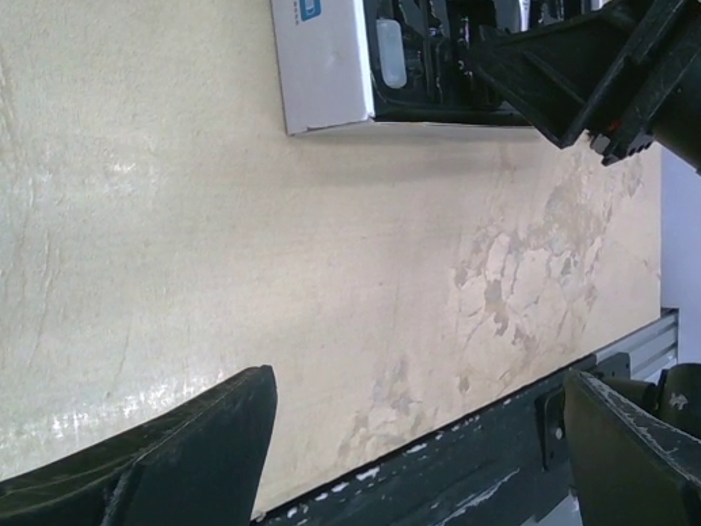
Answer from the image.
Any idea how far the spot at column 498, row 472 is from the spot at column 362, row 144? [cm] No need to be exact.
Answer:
28 centimetres
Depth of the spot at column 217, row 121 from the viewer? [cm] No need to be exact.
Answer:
29 centimetres
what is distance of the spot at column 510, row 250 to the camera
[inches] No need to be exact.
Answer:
18 inches
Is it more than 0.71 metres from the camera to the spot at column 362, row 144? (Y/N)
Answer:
N
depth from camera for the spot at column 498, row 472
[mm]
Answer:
448 millimetres
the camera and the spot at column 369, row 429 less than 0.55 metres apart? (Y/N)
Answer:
Y
